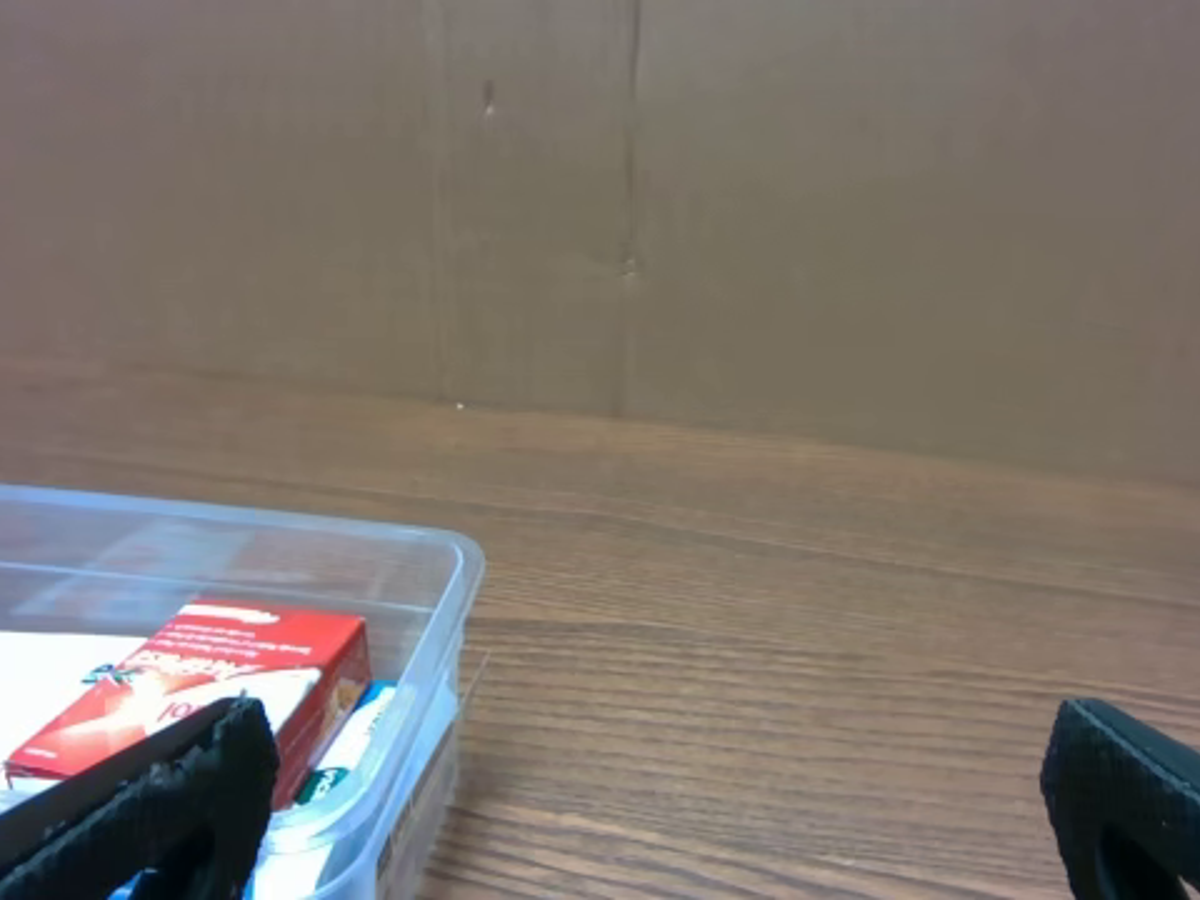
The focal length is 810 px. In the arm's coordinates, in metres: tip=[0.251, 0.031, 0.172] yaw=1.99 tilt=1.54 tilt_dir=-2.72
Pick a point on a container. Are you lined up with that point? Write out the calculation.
Container: at (1, 558)
Going straight down, the gripper lands: below the image
Offset right in the image ≈ -0.246 m
Offset up in the image ≈ 0.190 m
Image right, in the arm's axes = (cos(yaw), sin(yaw)) = (cos(1.99), sin(1.99)) = (-0.407, 0.913)
Image up, in the arm's axes = (-sin(yaw), cos(yaw)) = (-0.913, -0.407)
Move = offset right · image right + offset up · image up = -0.246 · (-0.407, 0.913) + 0.190 · (-0.913, -0.407) = (-0.073, -0.302) m
New position = tip + move = (0.251, 0.031) + (-0.073, -0.302) = (0.178, -0.271) m
Length of the move = √((-0.073)² + (-0.302)²) = 0.311 m
Lined up (within 0.02 m)? 0.311 ≥ 0.02, so no
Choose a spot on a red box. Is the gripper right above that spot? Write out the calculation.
Red box: at (273, 653)
Going straight down, the gripper lands: below the image
Offset right in the image ≈ -0.123 m
Offset up in the image ≈ 0.148 m
Image right, in the arm's axes = (cos(yaw), sin(yaw)) = (cos(1.99), sin(1.99)) = (-0.407, 0.913)
Image up, in the arm's axes = (-sin(yaw), cos(yaw)) = (-0.913, -0.407)
Move = offset right · image right + offset up · image up = -0.123 · (-0.407, 0.913) + 0.148 · (-0.913, -0.407) = (-0.085, -0.173) m
New position = tip + move = (0.251, 0.031) + (-0.085, -0.173) = (0.166, -0.142) m
Length of the move = √((-0.085)² + (-0.173)²) = 0.193 m
Lined up (within 0.02 m)? 0.193 ≥ 0.02, so no
